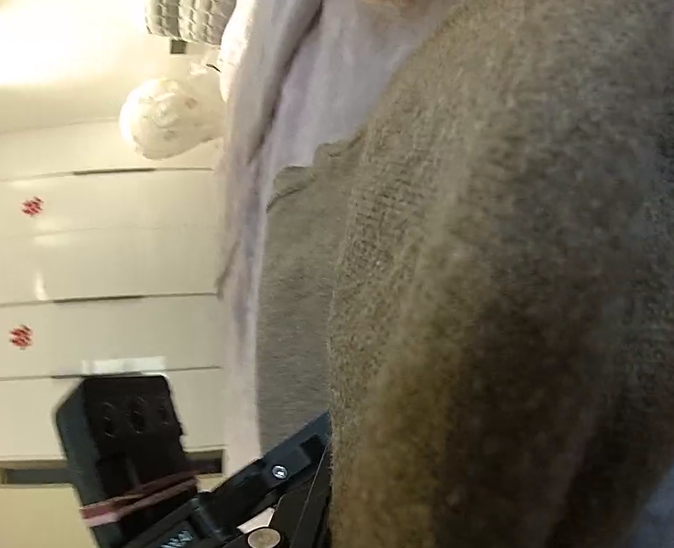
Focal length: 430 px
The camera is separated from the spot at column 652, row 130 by 0.059 m.
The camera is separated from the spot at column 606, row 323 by 0.056 m.
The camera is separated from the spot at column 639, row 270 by 0.057 m.
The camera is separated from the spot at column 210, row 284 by 2.243 m.
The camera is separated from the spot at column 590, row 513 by 0.053 m.
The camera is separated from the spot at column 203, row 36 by 1.622 m.
